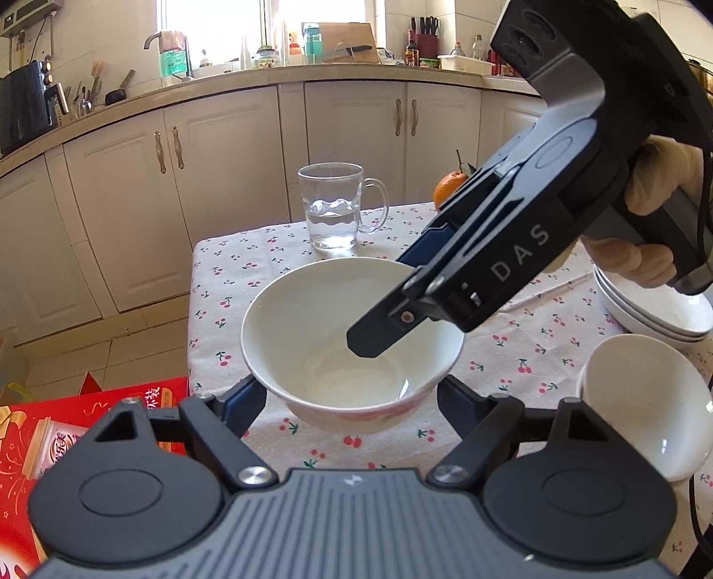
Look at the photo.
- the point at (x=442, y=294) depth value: 95 mm.
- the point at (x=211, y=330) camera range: 293 mm.
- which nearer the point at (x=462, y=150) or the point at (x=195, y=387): The point at (x=195, y=387).
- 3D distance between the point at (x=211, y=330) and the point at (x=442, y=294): 256 mm.
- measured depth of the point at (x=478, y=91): 1121 mm.
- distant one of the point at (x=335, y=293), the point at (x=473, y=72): The point at (x=473, y=72).
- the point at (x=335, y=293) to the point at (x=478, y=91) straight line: 1376 mm.
